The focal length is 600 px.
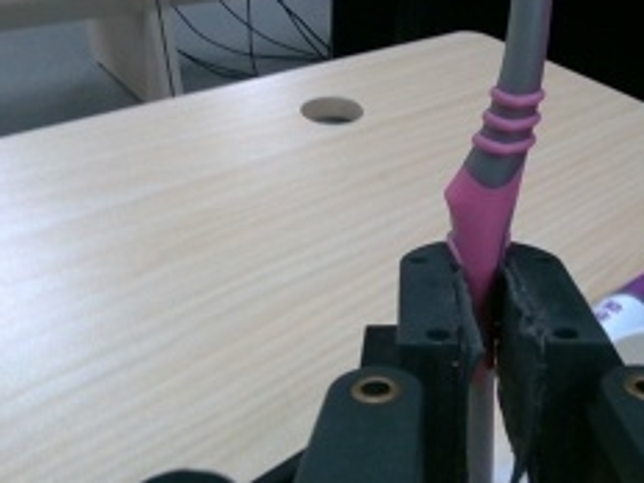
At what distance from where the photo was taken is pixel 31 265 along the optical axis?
13.56 inches

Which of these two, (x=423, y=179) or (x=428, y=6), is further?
(x=428, y=6)

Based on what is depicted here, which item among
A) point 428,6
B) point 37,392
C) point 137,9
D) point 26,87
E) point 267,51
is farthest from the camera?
point 267,51

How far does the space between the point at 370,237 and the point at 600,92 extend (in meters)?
0.319

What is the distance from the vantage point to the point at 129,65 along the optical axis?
75.75 inches

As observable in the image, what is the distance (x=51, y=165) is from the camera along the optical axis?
423 millimetres

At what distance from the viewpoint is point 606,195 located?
15.49 inches

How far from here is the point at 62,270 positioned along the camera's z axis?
34.0cm

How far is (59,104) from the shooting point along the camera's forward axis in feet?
6.345

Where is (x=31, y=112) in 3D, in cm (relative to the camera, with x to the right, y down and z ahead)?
(-81.2, -36.8, 188.8)

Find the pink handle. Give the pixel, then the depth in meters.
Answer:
(478, 212), 0.092 meters

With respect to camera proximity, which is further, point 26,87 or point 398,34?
point 26,87

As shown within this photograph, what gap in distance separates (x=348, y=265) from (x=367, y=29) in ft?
3.961

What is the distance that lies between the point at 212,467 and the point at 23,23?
1528 millimetres

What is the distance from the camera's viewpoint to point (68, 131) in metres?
0.459

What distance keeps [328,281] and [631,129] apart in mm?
317

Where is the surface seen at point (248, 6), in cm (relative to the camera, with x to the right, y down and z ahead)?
(-24.2, -80.4, 214.7)

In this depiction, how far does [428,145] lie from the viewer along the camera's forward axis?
449mm
